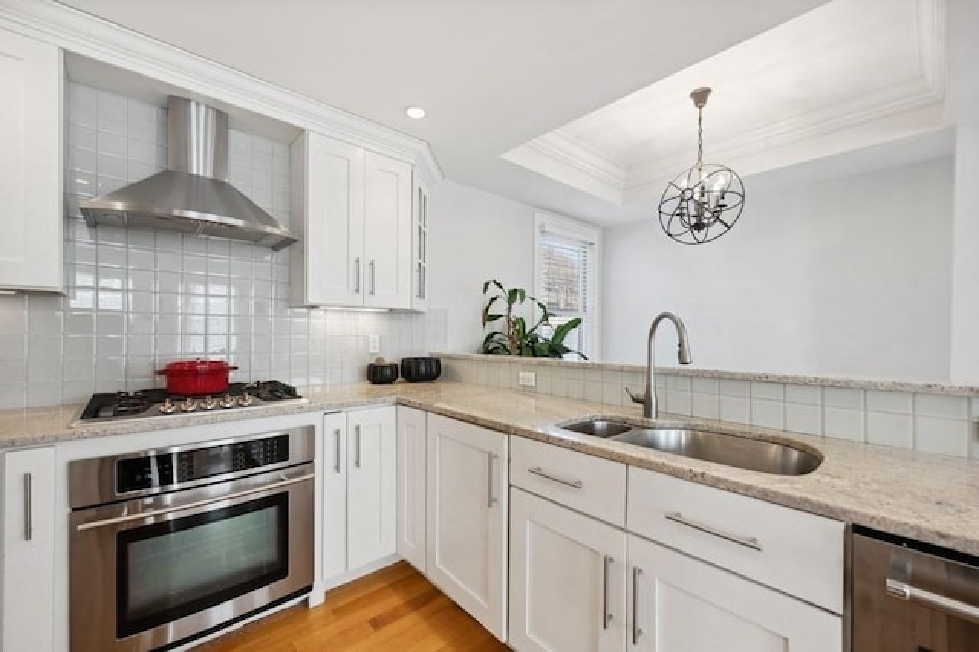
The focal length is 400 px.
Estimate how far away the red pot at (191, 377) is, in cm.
169.9
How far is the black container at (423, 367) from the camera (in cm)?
255.5
